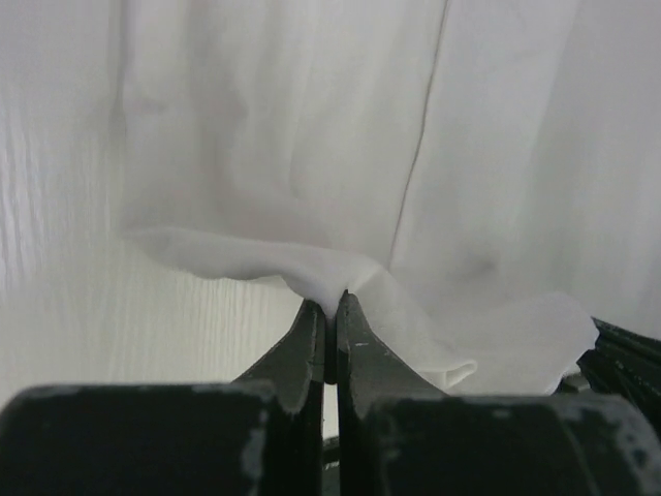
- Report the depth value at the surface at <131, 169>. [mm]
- About 198 mm
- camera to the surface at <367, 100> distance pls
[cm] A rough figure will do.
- About 25 cm
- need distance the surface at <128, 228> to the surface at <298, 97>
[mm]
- About 104 mm
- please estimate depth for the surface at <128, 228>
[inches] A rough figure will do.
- About 8 in
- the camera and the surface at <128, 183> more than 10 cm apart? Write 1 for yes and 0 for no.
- 1
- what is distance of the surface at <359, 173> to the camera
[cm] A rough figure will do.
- About 25 cm
